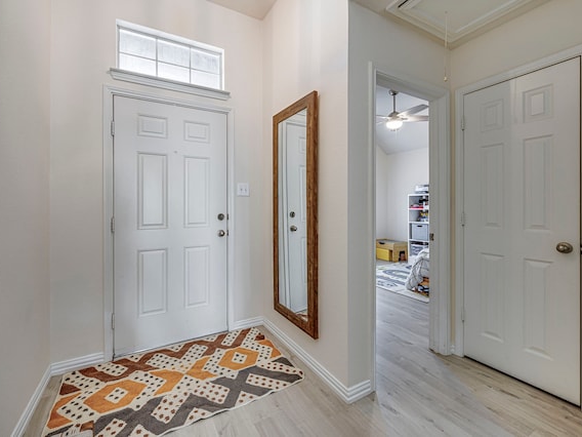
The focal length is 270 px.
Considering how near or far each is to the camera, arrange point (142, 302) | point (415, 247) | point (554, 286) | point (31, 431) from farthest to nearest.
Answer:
point (415, 247)
point (142, 302)
point (554, 286)
point (31, 431)

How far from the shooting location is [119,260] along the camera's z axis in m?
2.05

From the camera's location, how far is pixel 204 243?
2406 mm

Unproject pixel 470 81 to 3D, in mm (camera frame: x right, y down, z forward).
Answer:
(1341, -1025, 2104)

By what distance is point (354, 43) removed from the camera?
167 centimetres

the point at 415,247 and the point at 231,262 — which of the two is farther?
the point at 415,247

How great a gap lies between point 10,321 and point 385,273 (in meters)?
4.98

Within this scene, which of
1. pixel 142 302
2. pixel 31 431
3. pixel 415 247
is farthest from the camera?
pixel 415 247

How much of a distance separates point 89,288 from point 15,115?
3.95 feet

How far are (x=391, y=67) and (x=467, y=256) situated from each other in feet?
4.93

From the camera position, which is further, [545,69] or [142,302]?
[142,302]

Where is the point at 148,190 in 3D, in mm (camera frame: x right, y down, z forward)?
(-1161, -228, 2158)

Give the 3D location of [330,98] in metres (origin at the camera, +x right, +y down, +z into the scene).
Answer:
(0.25, -0.78, 1.80)

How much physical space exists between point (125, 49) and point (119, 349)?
7.74 ft

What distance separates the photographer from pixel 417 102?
4.83 m

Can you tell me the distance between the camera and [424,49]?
2035 millimetres

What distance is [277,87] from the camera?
2417 mm

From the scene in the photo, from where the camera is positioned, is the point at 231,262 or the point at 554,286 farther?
the point at 231,262

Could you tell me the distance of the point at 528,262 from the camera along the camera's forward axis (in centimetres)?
185

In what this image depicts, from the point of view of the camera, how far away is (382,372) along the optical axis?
197cm

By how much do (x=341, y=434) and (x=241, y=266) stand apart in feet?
5.00

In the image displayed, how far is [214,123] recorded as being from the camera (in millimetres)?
2419

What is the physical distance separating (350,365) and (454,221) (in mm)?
1381
